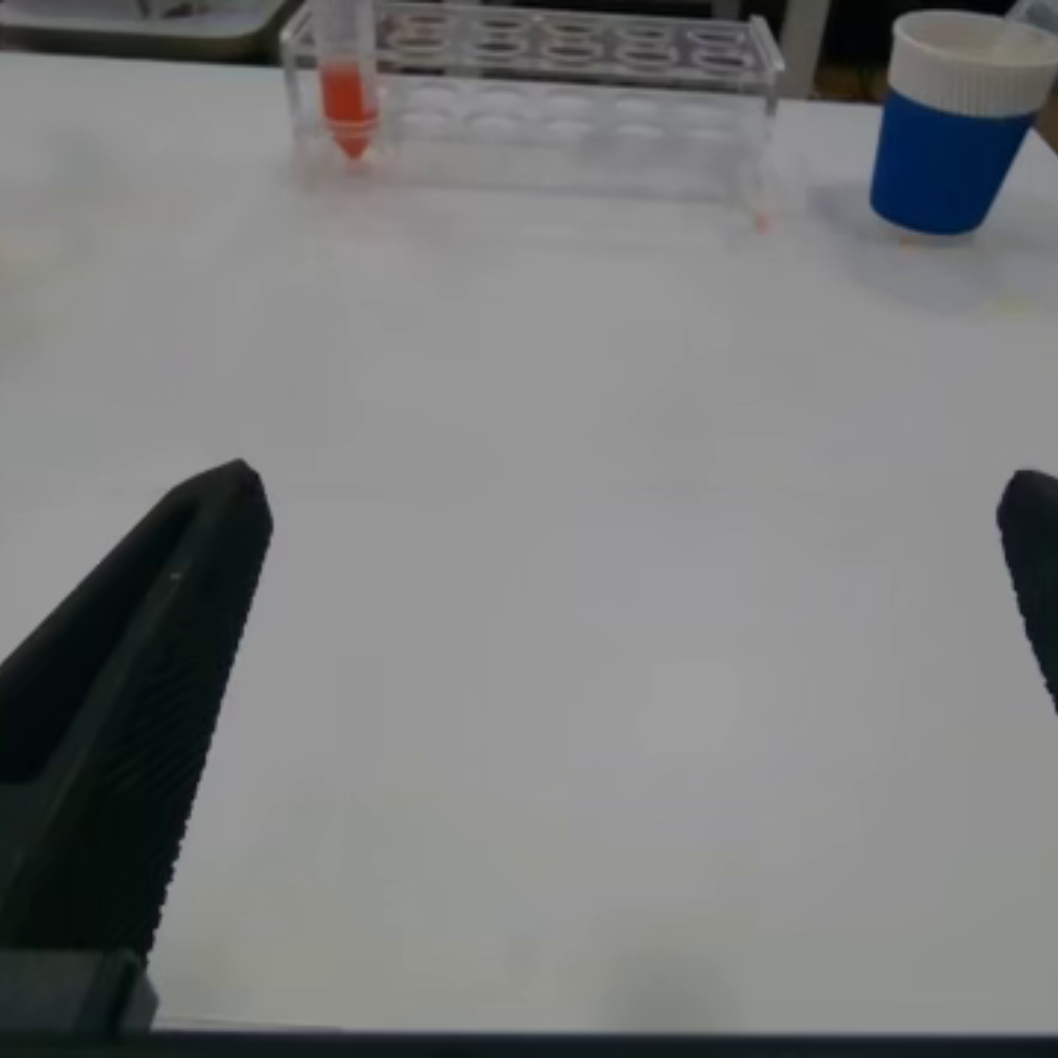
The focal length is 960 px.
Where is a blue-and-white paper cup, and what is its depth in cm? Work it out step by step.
Location: (977, 63)
Edge pixels: (882, 113), (1025, 133)
Apparent span = sqrt((1025 - 882)^2 + (133 - 113)^2) = 144 px
Actual span: about 6.5 cm
Depth = focal length * actual span / apparent span = 960 * 6.5 / 144 = 43.3 cm
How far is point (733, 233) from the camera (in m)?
0.483
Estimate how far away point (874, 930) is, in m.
0.233
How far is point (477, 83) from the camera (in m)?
0.525
